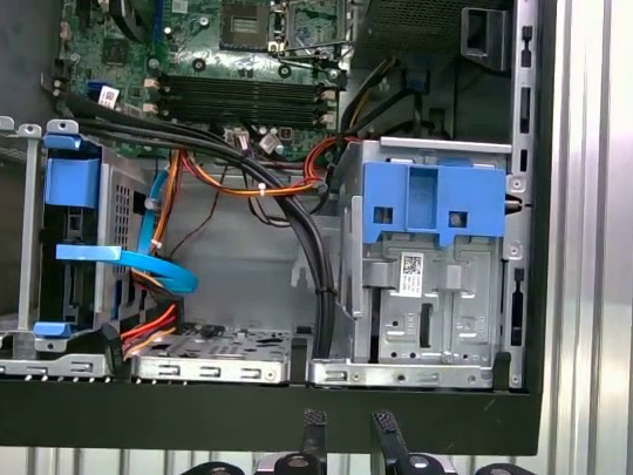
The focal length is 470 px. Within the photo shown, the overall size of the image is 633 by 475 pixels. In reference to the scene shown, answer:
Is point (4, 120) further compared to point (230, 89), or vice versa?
point (230, 89)

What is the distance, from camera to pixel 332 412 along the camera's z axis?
0.25 meters

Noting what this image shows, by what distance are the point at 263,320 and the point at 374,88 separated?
0.760ft

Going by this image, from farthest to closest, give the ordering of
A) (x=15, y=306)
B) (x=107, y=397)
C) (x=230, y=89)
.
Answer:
1. (x=230, y=89)
2. (x=15, y=306)
3. (x=107, y=397)

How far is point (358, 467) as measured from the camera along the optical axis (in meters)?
0.42

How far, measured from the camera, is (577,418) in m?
0.43

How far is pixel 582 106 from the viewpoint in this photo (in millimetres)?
446

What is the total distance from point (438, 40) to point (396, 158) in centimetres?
15.4

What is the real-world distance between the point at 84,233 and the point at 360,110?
0.25m

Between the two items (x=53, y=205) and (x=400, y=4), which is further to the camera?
(x=400, y=4)

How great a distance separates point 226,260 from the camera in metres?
0.42

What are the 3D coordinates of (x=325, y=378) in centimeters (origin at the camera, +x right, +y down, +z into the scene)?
(0.5, 7.8, 25.4)

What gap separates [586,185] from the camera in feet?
1.45

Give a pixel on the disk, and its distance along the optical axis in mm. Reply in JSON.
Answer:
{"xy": [75, 183], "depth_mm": 261}

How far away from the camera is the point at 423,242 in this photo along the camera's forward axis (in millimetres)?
265

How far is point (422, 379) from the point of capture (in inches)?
10.10

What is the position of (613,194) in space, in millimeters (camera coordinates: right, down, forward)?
(289, -42, 444)

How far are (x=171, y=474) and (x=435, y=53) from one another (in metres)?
0.43
